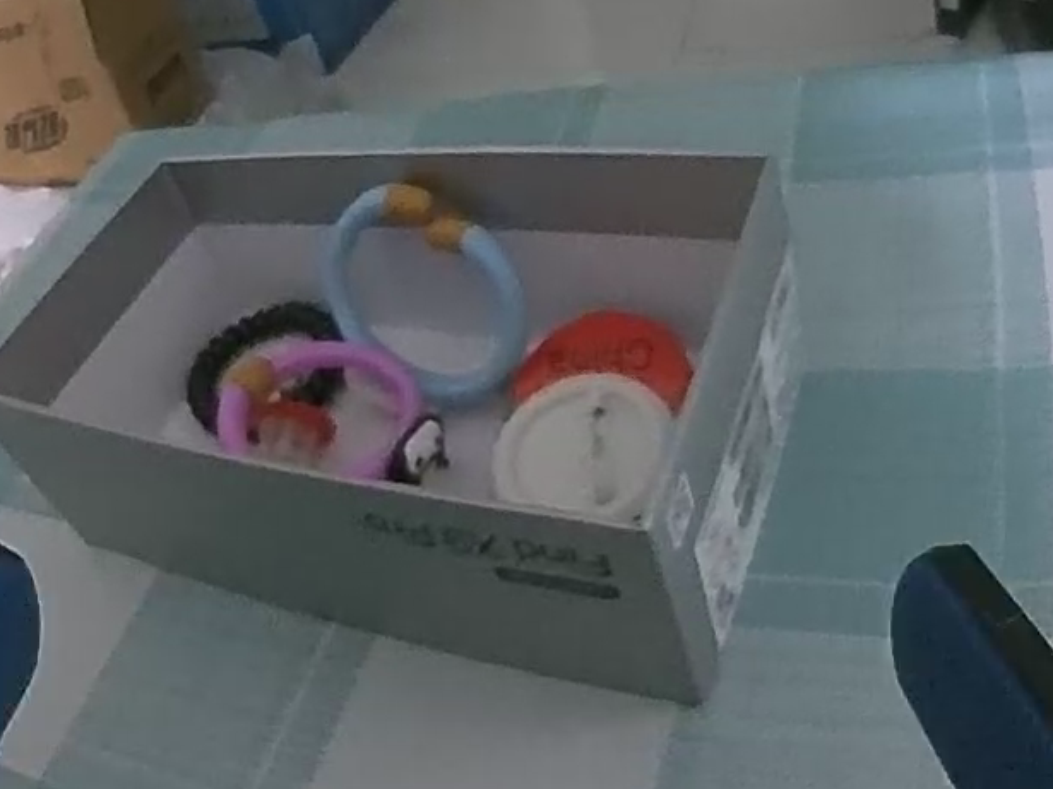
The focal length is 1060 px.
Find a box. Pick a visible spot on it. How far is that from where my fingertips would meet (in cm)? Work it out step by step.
Where the fingertips would meet: pixel (480, 538), depth ≈ 12.9 cm
Box: pixel (675, 238), depth ≈ 23.9 cm
Forward = object depth − fingertip depth = 23.9 − 12.9 = 11.0 cm
Right of the fingertips ≈ 4.6 cm
Down from the fingertips ≈ -3.8 cm
Total distance = √(forward² + right² + down²) = √(11.0² + 4.6² + (-3.8)²) = 12.5 cm
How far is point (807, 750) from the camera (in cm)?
17.3
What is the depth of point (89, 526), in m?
0.262
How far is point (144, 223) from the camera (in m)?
0.293
